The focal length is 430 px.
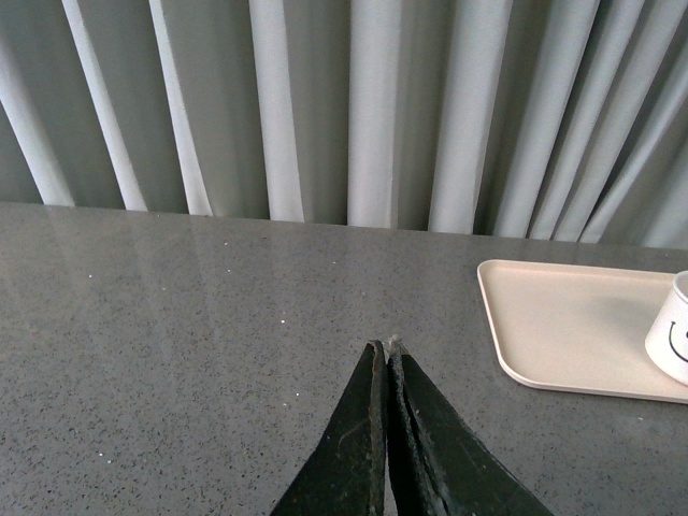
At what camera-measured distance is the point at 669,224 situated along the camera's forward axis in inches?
24.87

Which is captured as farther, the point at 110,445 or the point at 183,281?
the point at 183,281

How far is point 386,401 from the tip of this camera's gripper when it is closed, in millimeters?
22

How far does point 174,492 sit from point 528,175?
569 millimetres

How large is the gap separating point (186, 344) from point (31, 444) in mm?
150

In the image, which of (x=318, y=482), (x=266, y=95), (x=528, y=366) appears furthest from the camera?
(x=266, y=95)

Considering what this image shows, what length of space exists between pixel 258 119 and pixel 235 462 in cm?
48.4

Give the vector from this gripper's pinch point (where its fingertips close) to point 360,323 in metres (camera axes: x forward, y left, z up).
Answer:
(0.383, -0.011, -0.044)

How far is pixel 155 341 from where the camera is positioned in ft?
1.488

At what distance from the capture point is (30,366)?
42.0cm

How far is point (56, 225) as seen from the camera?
2.225ft

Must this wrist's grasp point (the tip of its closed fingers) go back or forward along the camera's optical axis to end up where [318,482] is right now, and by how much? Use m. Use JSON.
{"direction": "back", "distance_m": 0.042}

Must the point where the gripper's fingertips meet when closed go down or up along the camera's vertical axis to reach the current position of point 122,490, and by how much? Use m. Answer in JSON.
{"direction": "down", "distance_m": 0.146}

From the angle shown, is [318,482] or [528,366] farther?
[528,366]

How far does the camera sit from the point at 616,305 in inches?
20.38

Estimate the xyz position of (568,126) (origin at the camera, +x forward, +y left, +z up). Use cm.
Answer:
(56.6, -29.9, 18.4)

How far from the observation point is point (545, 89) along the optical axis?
53.8 centimetres

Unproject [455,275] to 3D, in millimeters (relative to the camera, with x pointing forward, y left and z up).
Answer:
(571, -149, -15)

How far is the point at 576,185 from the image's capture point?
61.0cm

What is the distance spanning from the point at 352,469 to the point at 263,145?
0.618m

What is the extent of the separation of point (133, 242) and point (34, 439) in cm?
33.9

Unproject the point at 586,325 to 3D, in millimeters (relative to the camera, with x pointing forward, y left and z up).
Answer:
(485, -277, -69)

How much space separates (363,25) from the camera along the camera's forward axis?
0.519 m

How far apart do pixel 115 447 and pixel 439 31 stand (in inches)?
22.89

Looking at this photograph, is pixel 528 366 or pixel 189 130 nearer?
pixel 528 366

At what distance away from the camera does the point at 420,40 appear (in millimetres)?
549

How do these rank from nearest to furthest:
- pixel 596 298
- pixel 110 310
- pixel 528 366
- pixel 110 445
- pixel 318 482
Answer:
pixel 318 482, pixel 110 445, pixel 528 366, pixel 110 310, pixel 596 298
